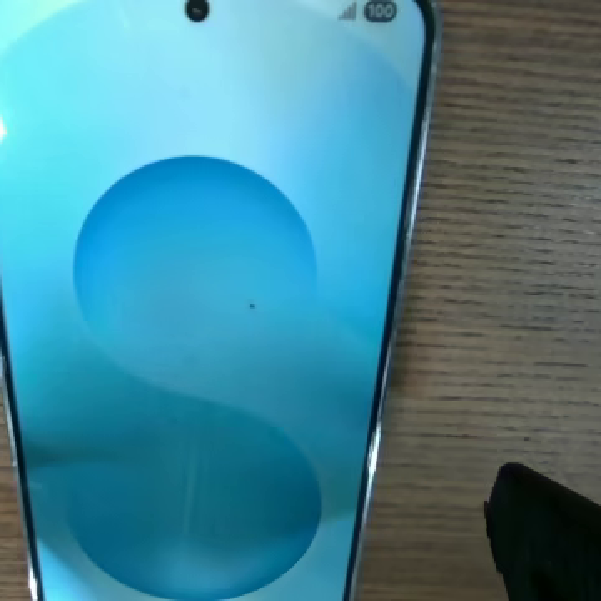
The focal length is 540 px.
| the phone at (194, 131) offset left or right of the jaws | left 0.005 m |
| EE vertical move in image to aim at the phone | up |
| the phone offset from the fingertips along pointing direction | 0.018 m |
